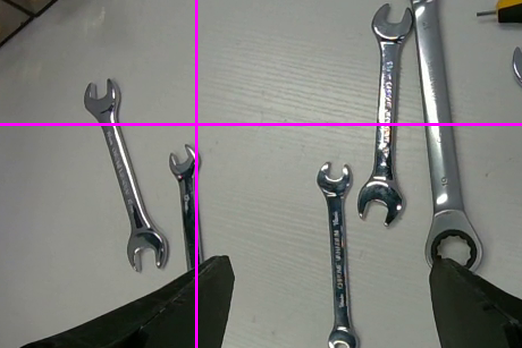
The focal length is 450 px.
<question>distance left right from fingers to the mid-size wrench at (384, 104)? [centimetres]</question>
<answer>3.7 cm to the right</answer>
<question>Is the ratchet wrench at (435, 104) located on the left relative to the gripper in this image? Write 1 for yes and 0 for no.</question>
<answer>0</answer>
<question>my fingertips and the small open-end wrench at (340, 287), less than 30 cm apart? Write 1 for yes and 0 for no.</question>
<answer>1</answer>
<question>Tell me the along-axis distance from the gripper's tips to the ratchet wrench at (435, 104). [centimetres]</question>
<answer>16.6 cm</answer>
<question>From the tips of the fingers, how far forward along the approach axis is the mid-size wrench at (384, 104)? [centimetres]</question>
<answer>17.5 cm</answer>
